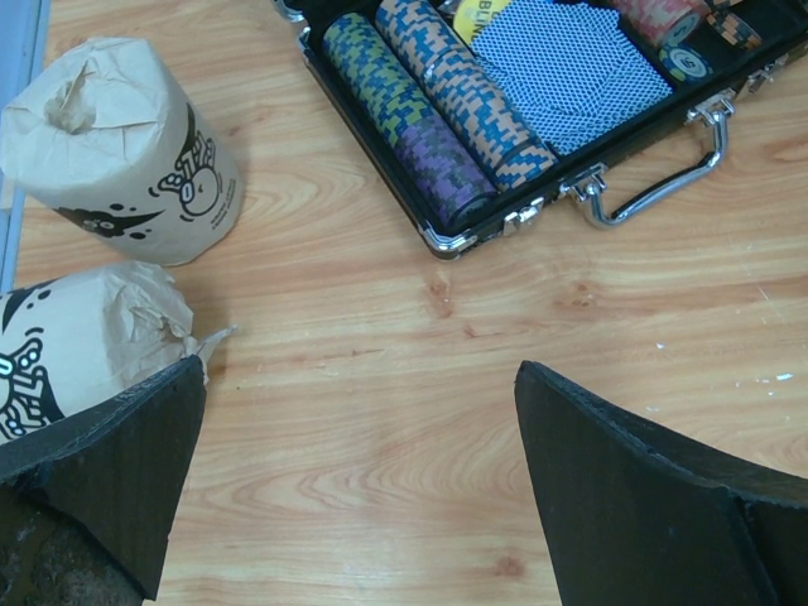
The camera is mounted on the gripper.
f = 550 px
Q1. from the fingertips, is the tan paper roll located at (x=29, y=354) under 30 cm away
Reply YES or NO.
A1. YES

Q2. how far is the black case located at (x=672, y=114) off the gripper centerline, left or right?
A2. 19.4 cm to the right, approximately.

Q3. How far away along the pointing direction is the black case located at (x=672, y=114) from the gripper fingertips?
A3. It's 22.9 cm.

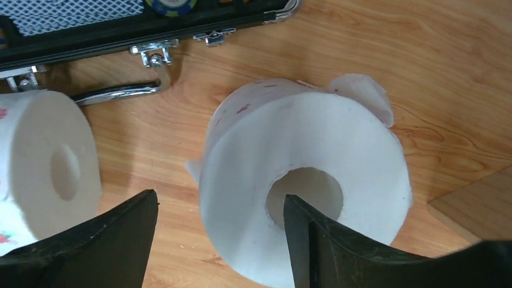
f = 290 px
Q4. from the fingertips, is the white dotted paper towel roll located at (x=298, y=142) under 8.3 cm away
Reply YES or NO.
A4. YES

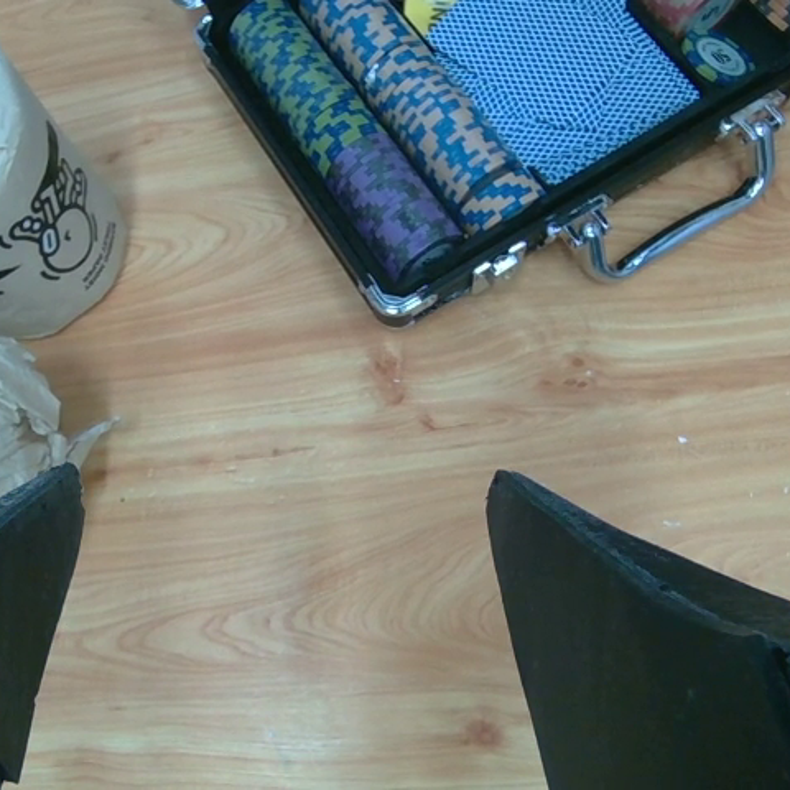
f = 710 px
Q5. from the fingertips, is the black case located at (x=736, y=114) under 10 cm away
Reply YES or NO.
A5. NO

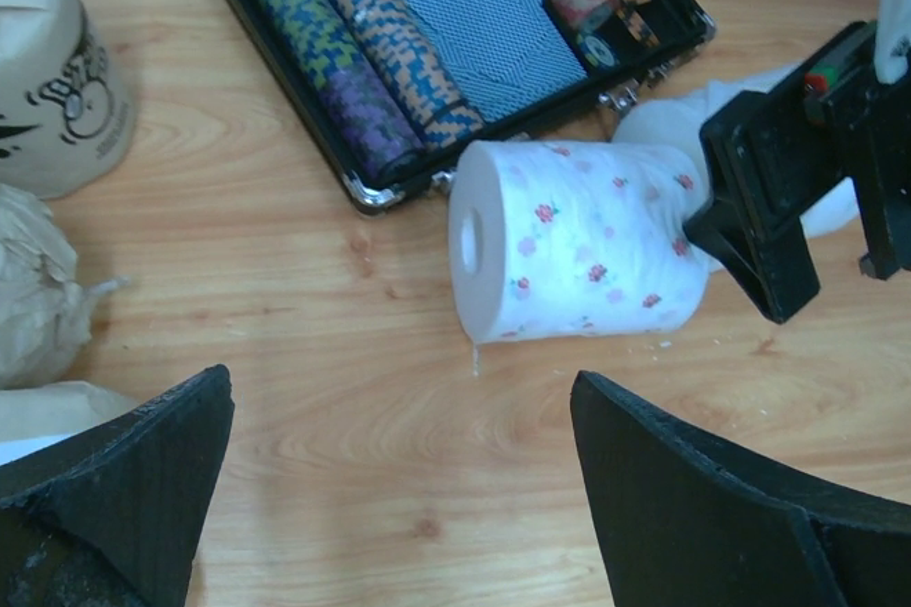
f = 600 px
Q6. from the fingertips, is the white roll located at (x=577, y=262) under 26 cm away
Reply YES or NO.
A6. YES

